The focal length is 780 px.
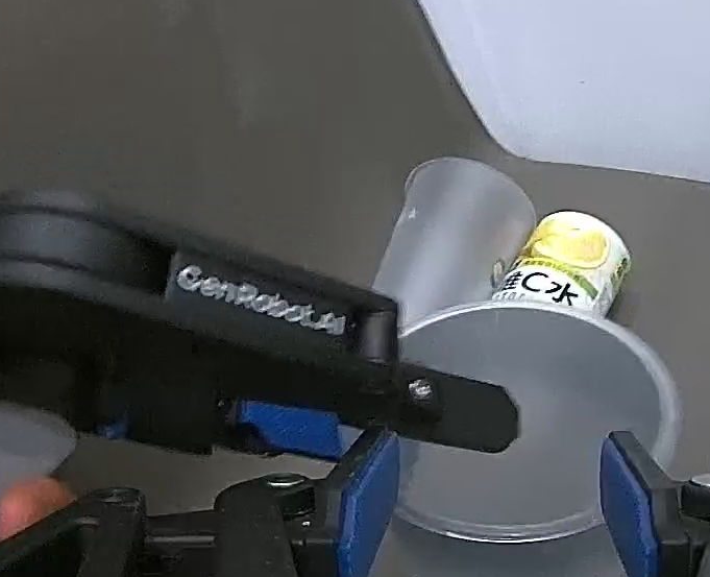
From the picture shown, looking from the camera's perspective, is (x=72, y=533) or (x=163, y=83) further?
(x=163, y=83)

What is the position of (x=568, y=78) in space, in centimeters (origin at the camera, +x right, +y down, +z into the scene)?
(15.6, -15.6, 54.7)

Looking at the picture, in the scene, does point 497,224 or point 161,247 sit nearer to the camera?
point 161,247

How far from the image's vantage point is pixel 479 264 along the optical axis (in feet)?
1.420

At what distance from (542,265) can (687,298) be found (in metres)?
0.104

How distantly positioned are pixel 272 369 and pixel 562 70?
473 millimetres

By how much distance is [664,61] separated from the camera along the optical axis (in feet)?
1.615

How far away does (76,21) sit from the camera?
1.067 feet

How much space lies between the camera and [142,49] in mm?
353

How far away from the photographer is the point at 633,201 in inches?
20.01

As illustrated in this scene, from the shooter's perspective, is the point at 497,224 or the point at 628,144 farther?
the point at 628,144

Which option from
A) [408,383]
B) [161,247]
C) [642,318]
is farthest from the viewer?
[642,318]

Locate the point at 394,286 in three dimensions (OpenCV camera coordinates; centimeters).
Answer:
(2.2, -0.1, 43.1)

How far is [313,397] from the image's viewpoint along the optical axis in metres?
0.149

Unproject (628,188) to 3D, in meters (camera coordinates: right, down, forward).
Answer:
(0.191, -0.071, 0.519)

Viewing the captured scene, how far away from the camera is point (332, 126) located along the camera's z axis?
45.6 centimetres

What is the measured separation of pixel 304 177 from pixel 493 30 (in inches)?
8.54

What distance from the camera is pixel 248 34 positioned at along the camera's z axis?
0.403m

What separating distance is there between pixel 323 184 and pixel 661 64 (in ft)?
0.828

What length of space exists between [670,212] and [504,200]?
13.2cm

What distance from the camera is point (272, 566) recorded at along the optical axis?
0.254 feet

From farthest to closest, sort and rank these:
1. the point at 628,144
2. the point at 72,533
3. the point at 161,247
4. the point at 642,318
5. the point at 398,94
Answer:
the point at 628,144
the point at 398,94
the point at 642,318
the point at 161,247
the point at 72,533

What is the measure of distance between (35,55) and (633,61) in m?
0.393
